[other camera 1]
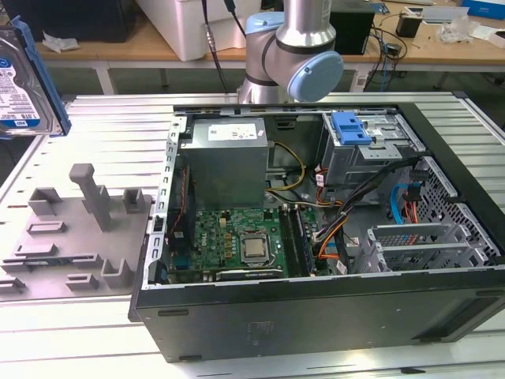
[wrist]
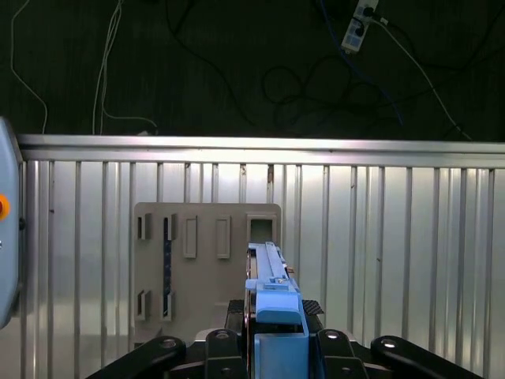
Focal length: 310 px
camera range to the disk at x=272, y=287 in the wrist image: 5.9 inches
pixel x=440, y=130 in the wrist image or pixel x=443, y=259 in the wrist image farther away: pixel x=440, y=130 in the wrist image
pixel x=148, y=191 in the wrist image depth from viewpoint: 17.8 inches
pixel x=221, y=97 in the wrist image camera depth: 50.4 inches
